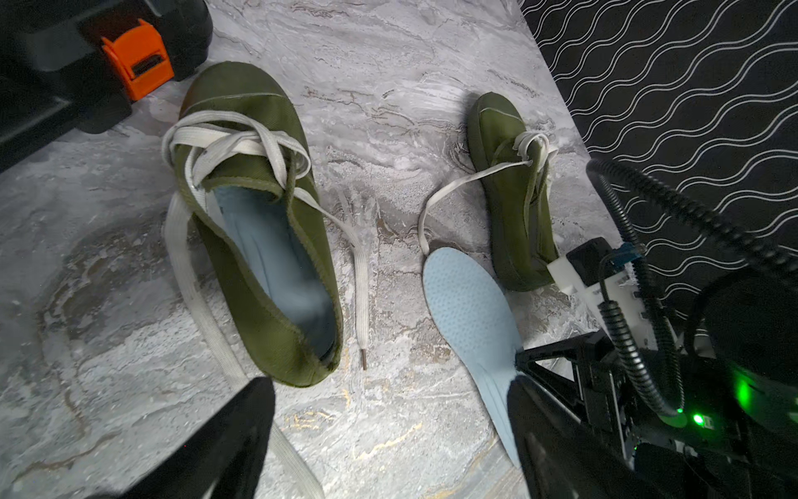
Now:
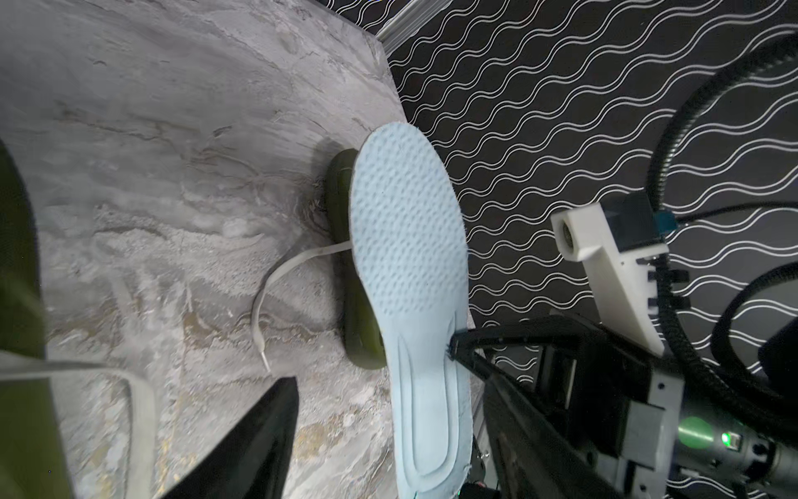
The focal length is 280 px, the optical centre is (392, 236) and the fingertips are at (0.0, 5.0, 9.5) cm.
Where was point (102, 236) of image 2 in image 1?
[331, 164]
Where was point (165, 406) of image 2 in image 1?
[371, 276]
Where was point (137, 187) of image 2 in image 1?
[344, 135]
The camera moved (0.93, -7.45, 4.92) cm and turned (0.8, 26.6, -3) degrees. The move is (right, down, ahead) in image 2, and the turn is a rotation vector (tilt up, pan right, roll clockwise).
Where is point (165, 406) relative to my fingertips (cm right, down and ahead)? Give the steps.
Match in image 1: (371, 276)
Lens distortion: small
With the camera's turn undone = (371, 276) rotated by (-0.8, -26.6, 3) degrees = (222, 282)
Shift in y = 282 − 406 = -124 px
Pixels from centre = 282 − 236 = 46 px
Depth = (focal length × move down − pixels from centre × move ahead) / shift = (280 × (-7.45) − 46 × 4.92) / (-124) = (-2086 − 226.32) / (-124) = -2312.32 / (-124) = 18.6 cm
Right of the camera ≈ -15.1 cm
Down from the camera ≈ 10.6 cm
From the fingertips = (right, down, depth) − fingertips = (-15.1, 10.6, 18.6) − (0.0, 5.0, 9.5) = (-15.1, 5.6, 9.1) cm
If I closed now, would that point be between the fingertips? no
